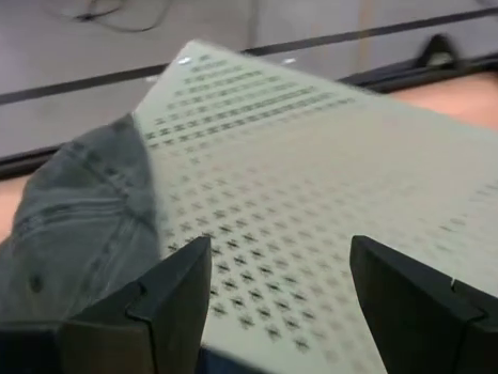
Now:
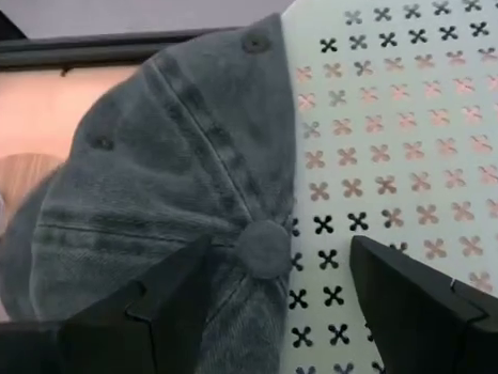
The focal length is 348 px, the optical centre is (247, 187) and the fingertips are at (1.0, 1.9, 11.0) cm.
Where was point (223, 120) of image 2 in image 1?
[111, 164]
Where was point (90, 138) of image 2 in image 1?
[40, 188]
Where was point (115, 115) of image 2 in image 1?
[50, 175]
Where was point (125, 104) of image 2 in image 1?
[56, 168]
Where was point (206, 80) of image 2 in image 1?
[99, 147]
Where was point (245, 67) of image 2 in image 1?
[117, 138]
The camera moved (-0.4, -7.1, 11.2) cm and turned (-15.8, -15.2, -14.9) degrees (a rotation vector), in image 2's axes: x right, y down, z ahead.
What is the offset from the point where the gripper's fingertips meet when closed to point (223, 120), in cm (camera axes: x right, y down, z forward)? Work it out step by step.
In image 1: (111, 164)
Lens distortion: small
Without the rotation = (111, 164) rotated by (15.8, 15.2, 14.9) degrees = (226, 45)
Disparity in y = 45 - 120 = -75 px
Pixels from centre = 45 - 187 = -142 px
Depth = (focal length * move down - pixels from centre * move ahead) / disparity = (348 * (-7.1) - (-142) * 11.2) / (-75) = (-2470.8 - (-1590.4)) / (-75) = -880.4 / (-75) = 11.7 cm
Right of the camera = (x - centre x) * depth / focal length = (223 - 247) * 11.7 / 348 = -0.8 cm
Down from the camera = (y - centre y) * depth / focal length = (120 - 187) * 11.7 / 348 = -2.3 cm
Offset = (right, down, depth) - fingertips = (-0.8, -2.3, 11.7) - (1.0, 1.9, 11.0) = (-1.8, -4.2, 0.7) cm
If I closed now, would that point be between the fingertips? no
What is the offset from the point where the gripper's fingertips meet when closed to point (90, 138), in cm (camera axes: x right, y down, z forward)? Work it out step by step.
In image 1: (40, 188)
Lens distortion: small
Without the rotation = (40, 188) rotated by (15.8, 15.2, 14.9) degrees = (160, 56)
Disparity in y = 56 - 138 = -82 px
Pixels from centre = 56 - 187 = -131 px
Depth = (focal length * move down - pixels from centre * move ahead) / disparity = (348 * (-7.1) - (-131) * 11.2) / (-82) = (-2470.8 - (-1467.2)) / (-82) = -1003.6 / (-82) = 12.2 cm
Right of the camera = (x - centre x) * depth / focal length = (90 - 247) * 12.2 / 348 = -5.5 cm
Down from the camera = (y - centre y) * depth / focal length = (138 - 187) * 12.2 / 348 = -1.7 cm
Offset = (right, down, depth) - fingertips = (-5.5, -1.7, 12.2) - (1.0, 1.9, 11.0) = (-6.5, -3.6, 1.2) cm
If I closed now, would that point be between the fingertips? no
